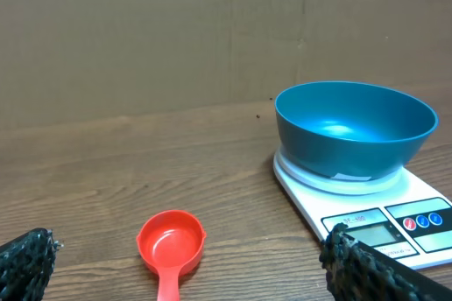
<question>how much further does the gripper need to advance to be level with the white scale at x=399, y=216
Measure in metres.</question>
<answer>0.156 metres along the approach axis.</answer>
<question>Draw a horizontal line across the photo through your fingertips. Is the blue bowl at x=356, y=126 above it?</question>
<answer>Yes.</answer>
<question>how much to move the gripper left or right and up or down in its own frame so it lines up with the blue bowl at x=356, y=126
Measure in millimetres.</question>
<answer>It's 226 millimetres to the right and 78 millimetres down in the gripper's frame.</answer>
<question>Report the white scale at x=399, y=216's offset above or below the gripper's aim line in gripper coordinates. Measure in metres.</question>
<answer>Shift 0.121 metres down.</answer>
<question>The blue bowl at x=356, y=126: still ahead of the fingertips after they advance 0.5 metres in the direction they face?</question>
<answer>No.</answer>
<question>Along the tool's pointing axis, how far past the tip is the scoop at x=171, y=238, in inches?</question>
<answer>Roughly 6.0 inches.</answer>
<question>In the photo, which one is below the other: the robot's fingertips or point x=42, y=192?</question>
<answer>In the photo, the robot's fingertips are below point x=42, y=192.</answer>
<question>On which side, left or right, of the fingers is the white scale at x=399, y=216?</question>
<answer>Confirmed: right.</answer>
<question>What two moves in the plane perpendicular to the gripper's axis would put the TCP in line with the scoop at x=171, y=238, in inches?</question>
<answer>To center the scoop at x=171, y=238 on the tool axis, the gripper moves 0.9 inches to the left and 5.8 inches down.</answer>
